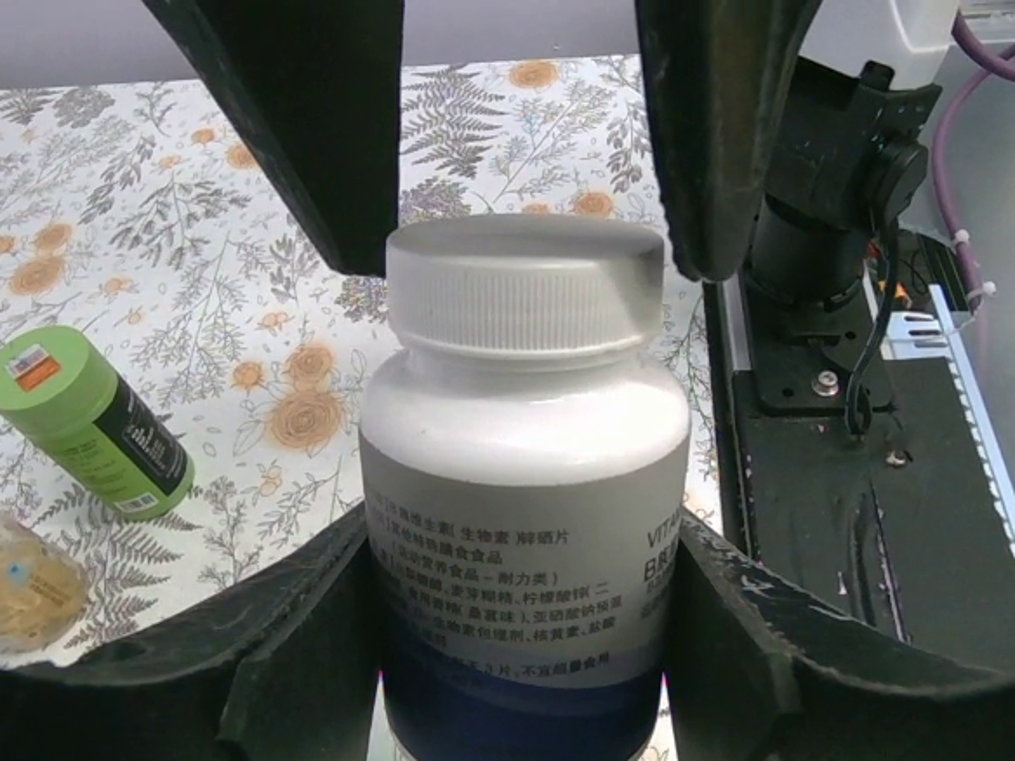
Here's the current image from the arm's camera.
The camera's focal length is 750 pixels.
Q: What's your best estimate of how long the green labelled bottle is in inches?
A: 4.4 inches
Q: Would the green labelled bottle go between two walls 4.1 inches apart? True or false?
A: true
